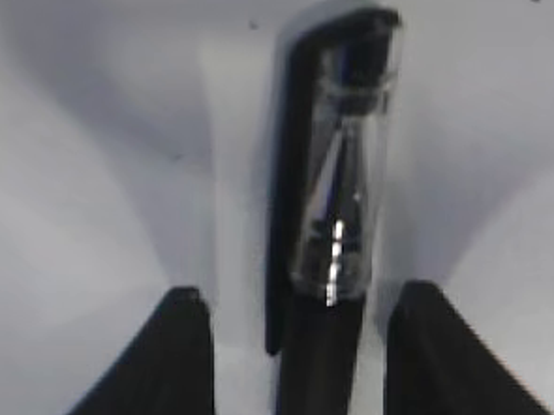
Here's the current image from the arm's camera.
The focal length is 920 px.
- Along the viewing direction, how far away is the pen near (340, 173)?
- It's 0.112 m away.
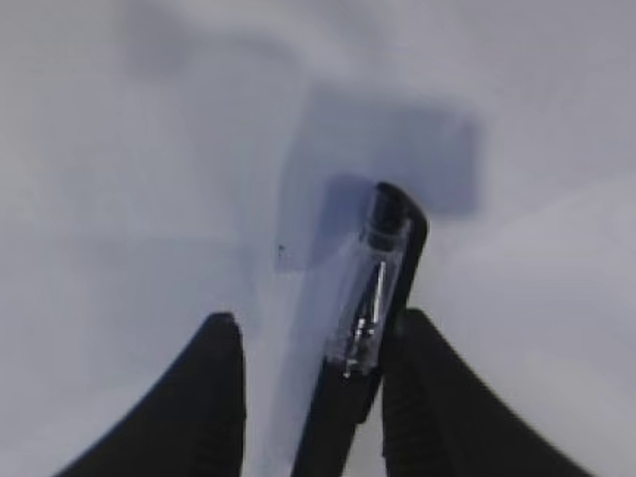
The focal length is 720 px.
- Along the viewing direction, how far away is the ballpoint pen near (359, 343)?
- It's 0.141 m away.
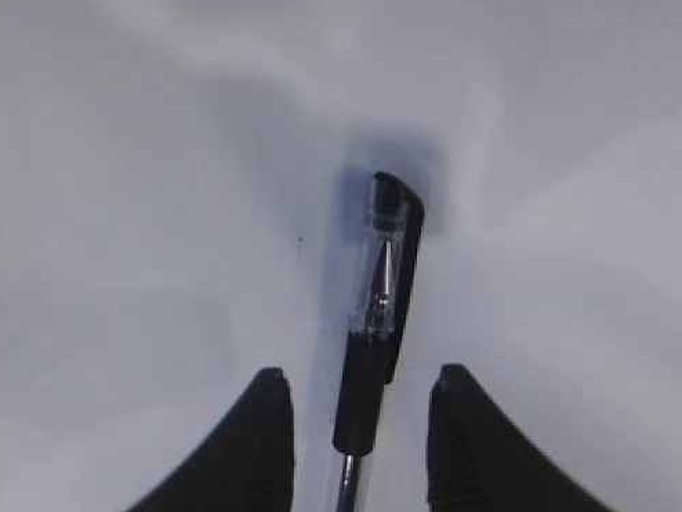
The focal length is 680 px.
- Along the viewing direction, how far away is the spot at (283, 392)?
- It's 0.106 m away.
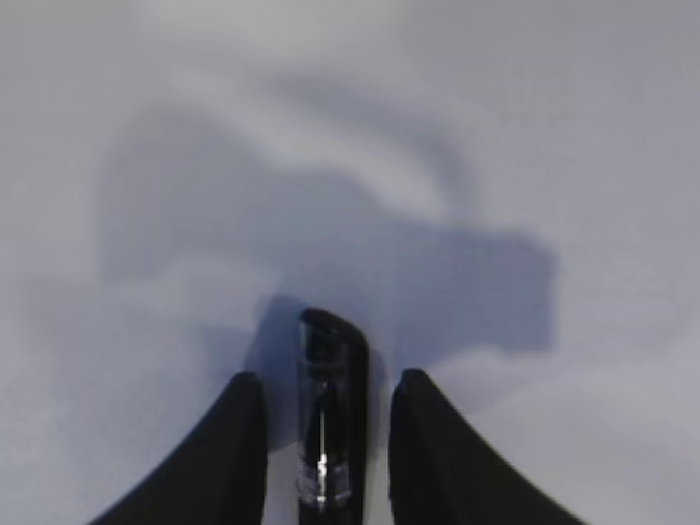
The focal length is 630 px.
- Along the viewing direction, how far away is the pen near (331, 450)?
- It's 0.112 m away.
